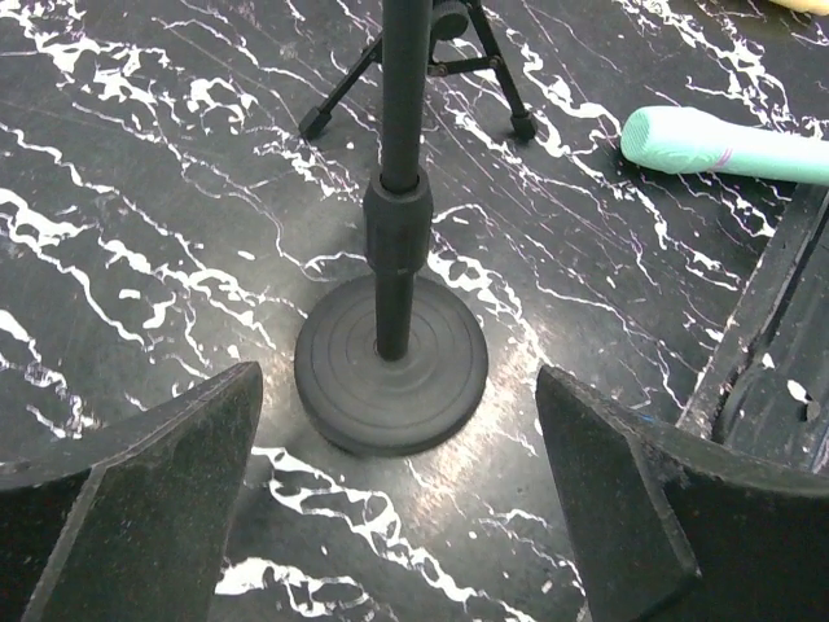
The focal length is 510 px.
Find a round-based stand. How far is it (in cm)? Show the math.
Location: (376, 407)
Opposite edges: (294, 361), (487, 371)
Size in the image = sqrt((487 - 294)**2 + (371 - 361)**2) = 193 px
Physical size ~ 11.2 cm
Depth = focal length * physical size / size in the image = 510 * 11.2 / 193 = 29.6 cm
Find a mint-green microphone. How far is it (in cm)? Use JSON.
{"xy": [669, 139], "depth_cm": 34.6}
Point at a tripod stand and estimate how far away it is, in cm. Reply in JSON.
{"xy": [450, 29], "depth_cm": 27.8}
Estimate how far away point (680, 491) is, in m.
0.073
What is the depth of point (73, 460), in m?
0.077
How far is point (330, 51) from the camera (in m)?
0.356
